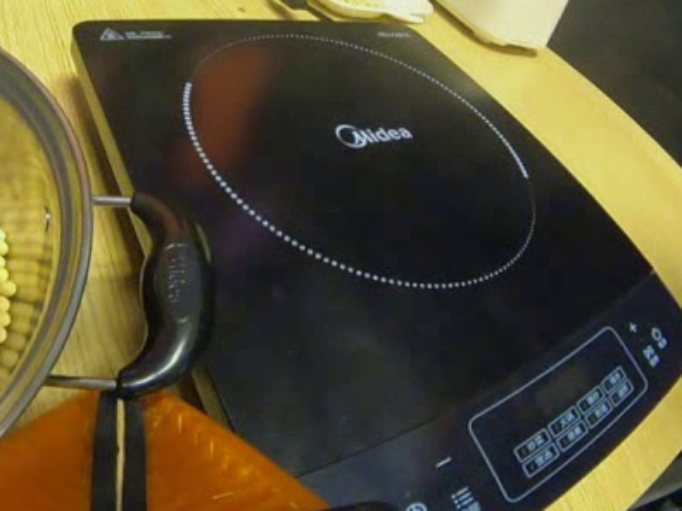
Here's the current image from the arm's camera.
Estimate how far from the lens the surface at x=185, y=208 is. 19.7 centimeters
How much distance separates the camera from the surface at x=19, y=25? 30.2 centimeters
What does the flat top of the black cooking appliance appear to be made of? Smooth black glass
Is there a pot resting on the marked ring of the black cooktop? No, the marked ring has nothing resting on it.
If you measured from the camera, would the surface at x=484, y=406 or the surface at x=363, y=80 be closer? the surface at x=484, y=406
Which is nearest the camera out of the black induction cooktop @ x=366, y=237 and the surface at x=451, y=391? the surface at x=451, y=391
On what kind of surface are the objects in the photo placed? A light wood-grain tabletop
